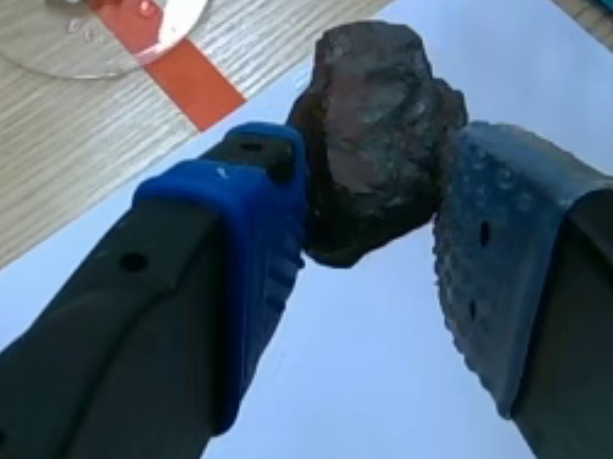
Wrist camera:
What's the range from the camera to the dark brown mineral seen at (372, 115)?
Approx. 13.3 centimetres.

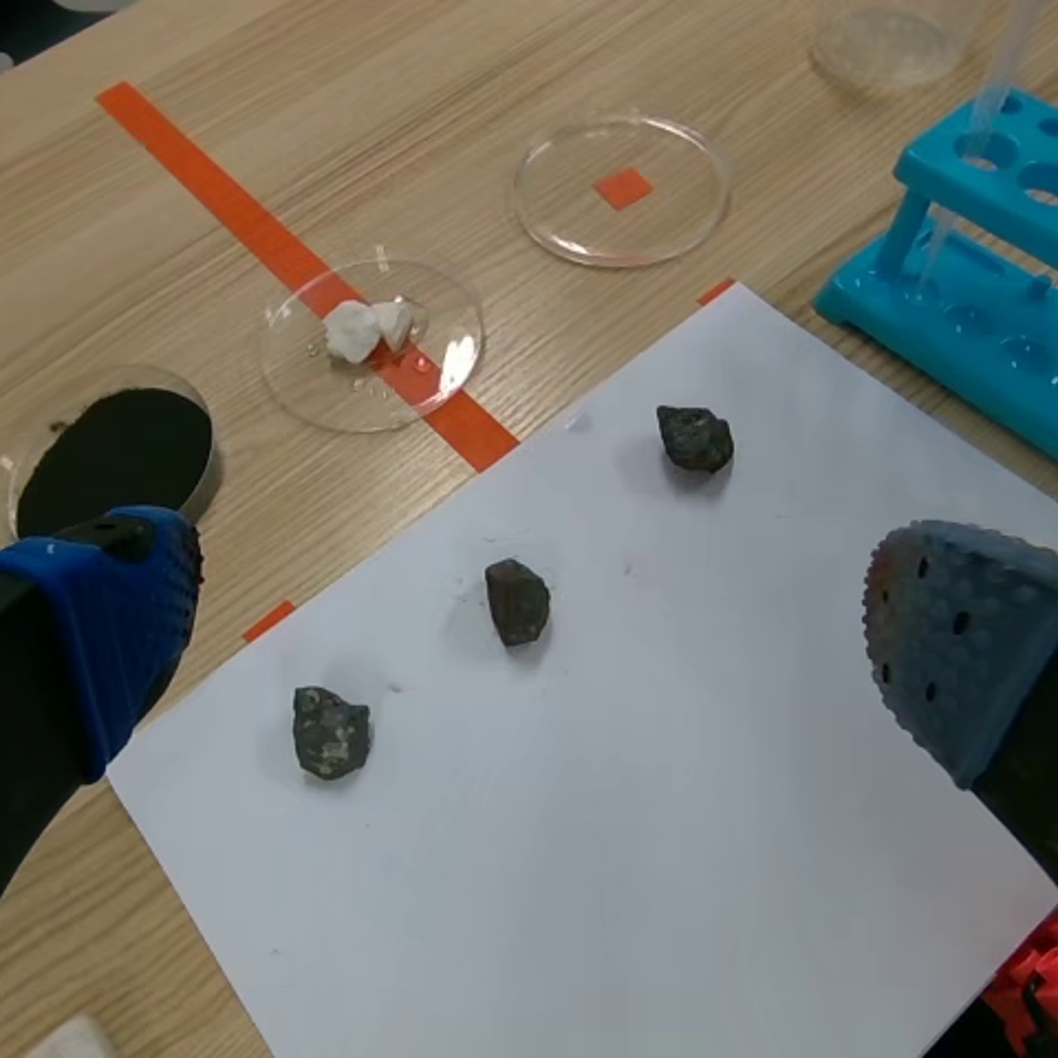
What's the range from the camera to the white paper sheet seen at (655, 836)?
Approx. 25.1 centimetres.

